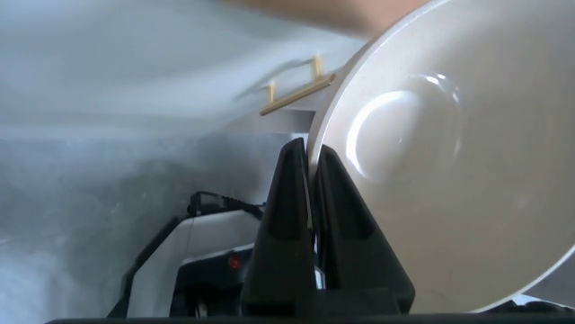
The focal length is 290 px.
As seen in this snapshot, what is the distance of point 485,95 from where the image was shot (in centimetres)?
16.6

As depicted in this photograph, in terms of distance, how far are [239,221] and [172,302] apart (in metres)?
0.22

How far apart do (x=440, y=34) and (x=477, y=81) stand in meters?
0.05

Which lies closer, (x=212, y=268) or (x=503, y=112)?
(x=503, y=112)

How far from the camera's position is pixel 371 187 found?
0.588 ft

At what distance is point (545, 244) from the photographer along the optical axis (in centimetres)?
16.2

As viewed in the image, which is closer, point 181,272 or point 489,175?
point 489,175

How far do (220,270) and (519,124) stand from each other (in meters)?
0.62

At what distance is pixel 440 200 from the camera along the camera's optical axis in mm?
187

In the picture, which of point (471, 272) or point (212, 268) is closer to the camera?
point (471, 272)

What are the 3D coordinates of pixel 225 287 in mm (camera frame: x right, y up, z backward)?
(-140, -276, -666)

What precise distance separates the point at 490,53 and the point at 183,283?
0.65m

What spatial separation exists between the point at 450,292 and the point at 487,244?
0.04 m

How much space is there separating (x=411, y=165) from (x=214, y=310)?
2.075ft

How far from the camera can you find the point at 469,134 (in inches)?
7.02

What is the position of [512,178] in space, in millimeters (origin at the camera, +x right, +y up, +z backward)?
(137, -8, -176)

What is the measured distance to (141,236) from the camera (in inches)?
29.31

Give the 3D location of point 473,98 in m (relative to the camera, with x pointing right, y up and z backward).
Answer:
(0.108, 0.039, -0.168)

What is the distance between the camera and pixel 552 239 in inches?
6.32

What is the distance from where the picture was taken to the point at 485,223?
0.18 metres

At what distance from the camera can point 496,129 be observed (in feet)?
0.57
